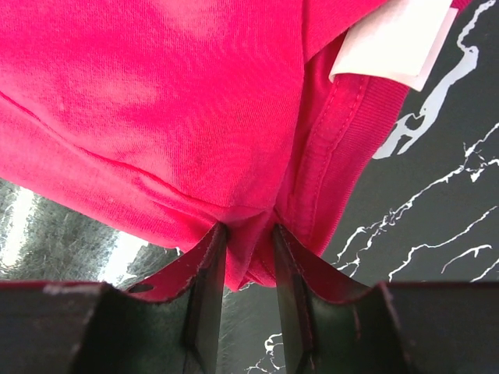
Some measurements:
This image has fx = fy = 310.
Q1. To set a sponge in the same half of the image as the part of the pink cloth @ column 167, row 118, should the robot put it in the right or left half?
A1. left

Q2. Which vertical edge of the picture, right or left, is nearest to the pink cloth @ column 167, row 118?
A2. left

